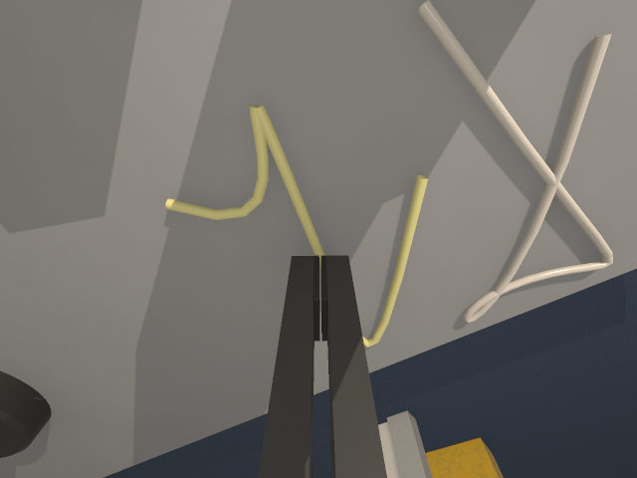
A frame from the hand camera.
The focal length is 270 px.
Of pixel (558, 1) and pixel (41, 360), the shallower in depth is pixel (558, 1).
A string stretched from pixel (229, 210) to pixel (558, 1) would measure 13.4 centimeters.
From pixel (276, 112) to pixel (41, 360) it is 21.5 centimeters.
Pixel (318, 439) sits 156.6 centimeters from the camera.
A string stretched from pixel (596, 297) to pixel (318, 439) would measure 149.6 centimeters.
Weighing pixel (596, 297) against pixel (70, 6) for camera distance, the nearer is pixel (70, 6).
